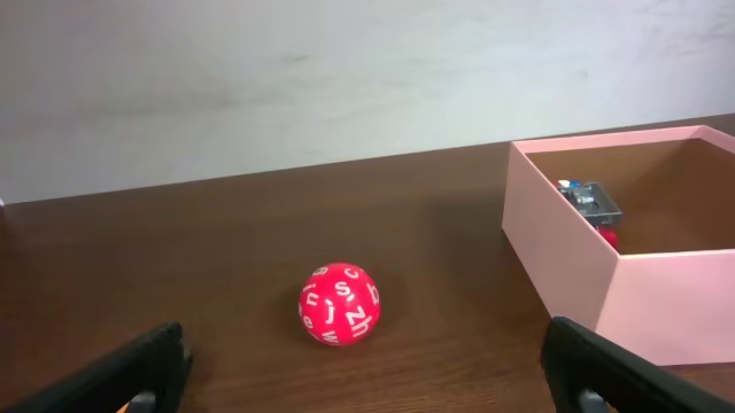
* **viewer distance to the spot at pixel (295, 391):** 10.7 in
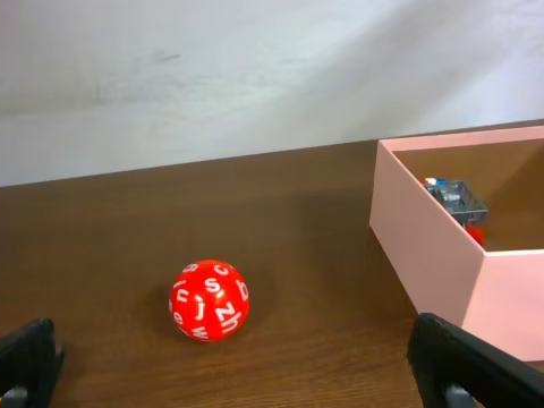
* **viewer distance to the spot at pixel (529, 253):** 8.7 in
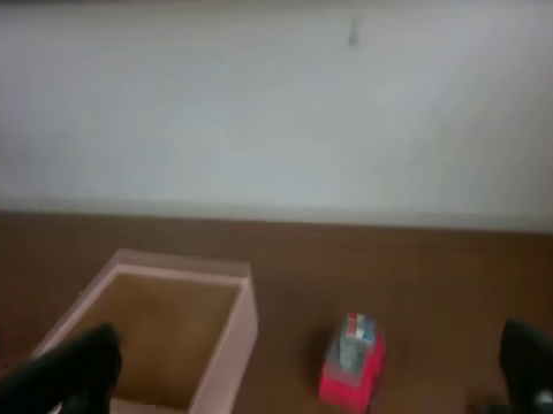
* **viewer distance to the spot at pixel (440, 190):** 26.1 in
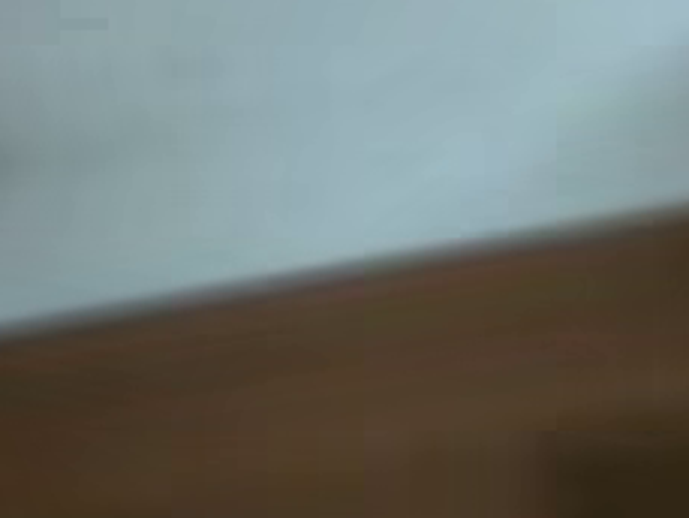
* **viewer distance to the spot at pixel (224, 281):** 24.9 in
